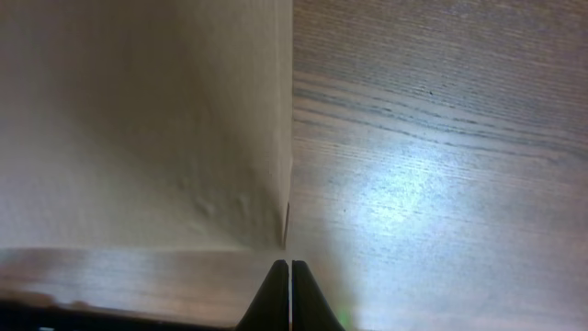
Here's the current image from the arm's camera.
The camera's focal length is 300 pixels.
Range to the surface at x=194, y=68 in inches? 7.0 inches
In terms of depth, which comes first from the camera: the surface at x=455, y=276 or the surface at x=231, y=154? The surface at x=231, y=154
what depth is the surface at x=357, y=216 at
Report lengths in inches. 10.7 inches
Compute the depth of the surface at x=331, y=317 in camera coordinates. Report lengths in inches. 2.4 inches
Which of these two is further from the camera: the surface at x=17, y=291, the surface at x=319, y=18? The surface at x=17, y=291
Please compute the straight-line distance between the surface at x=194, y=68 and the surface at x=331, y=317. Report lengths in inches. 6.4 inches
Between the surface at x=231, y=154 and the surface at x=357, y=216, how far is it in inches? 5.2 inches
